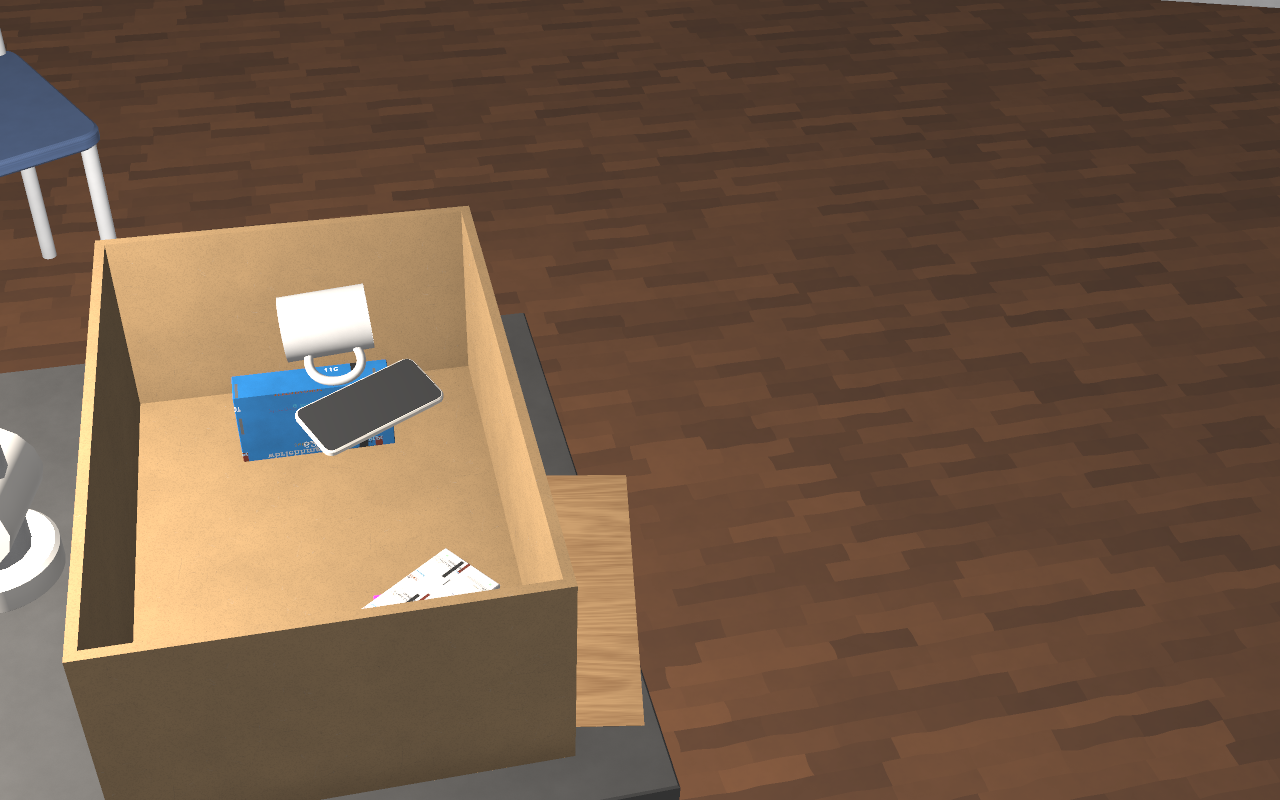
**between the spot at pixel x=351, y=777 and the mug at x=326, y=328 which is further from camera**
Probably the mug at x=326, y=328.

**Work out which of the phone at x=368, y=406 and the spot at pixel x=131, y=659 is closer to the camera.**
That would be the spot at pixel x=131, y=659.

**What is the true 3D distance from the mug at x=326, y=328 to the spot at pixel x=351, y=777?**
That's roughly 1.7 ft.

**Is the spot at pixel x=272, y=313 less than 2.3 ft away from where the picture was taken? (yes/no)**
no

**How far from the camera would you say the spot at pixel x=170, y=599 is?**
4.8 ft or so.

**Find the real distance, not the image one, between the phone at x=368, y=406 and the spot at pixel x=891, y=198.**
My estimate is 6.9 ft.

